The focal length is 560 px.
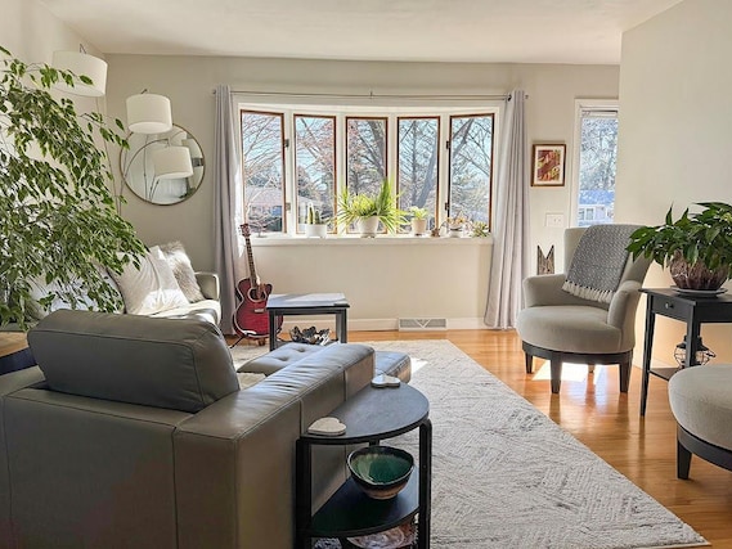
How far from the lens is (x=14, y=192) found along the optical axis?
82.0 inches

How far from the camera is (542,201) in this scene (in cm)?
533

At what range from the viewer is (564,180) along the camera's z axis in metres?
5.33

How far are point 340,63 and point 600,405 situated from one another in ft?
11.7

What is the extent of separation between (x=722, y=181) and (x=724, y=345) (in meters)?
0.96

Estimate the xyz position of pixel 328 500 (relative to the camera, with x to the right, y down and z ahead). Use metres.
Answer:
(-0.11, 0.69, 1.73)

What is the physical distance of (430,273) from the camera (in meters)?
5.37

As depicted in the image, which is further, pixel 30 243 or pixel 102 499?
pixel 30 243

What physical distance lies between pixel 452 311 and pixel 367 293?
2.77 feet

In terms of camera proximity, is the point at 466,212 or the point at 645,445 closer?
the point at 645,445

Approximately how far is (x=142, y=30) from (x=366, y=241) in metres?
2.49

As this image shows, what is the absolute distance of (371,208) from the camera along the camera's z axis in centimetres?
530

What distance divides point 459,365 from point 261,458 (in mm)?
2895

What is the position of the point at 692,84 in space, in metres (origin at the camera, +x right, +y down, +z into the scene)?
(2.07, -1.20, 3.60)

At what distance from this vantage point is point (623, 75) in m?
4.31

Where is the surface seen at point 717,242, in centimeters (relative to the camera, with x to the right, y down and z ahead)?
(169, -15, 273)

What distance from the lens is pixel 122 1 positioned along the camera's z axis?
362cm

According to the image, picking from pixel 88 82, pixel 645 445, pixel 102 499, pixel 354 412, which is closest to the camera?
pixel 102 499

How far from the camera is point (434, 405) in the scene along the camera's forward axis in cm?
328

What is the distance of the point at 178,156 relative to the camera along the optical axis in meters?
4.31

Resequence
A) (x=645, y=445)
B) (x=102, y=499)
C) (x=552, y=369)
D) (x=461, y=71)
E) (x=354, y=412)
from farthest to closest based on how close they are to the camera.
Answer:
(x=461, y=71), (x=552, y=369), (x=645, y=445), (x=354, y=412), (x=102, y=499)

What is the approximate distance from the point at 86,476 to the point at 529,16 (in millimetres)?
3873

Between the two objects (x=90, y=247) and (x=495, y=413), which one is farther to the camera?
(x=495, y=413)
